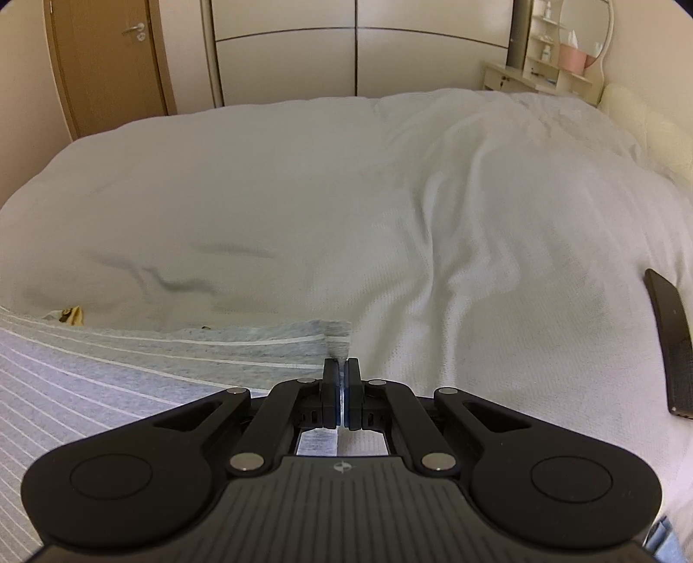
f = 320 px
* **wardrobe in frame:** yes
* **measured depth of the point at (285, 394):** 9 centimetres
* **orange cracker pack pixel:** no orange cracker pack in view
